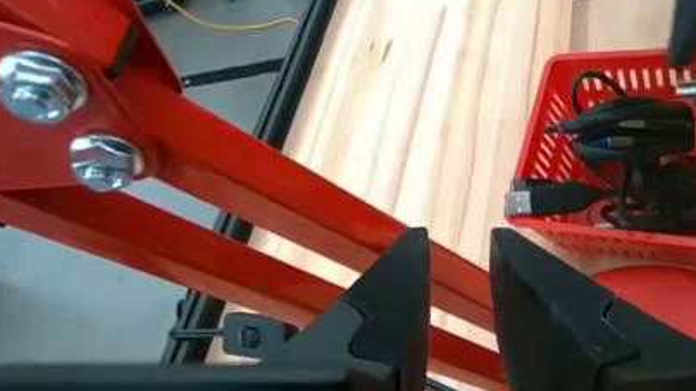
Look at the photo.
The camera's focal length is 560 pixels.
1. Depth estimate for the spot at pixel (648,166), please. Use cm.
Roughly 24.5 centimetres.
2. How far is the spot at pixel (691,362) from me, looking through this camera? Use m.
Roughly 0.056 metres.
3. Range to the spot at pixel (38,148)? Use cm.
The depth is 8.0 centimetres.
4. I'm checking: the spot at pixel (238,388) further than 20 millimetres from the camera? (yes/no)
yes
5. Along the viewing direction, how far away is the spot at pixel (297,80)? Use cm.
52.3 centimetres, roughly.
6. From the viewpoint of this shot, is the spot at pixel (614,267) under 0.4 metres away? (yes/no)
yes
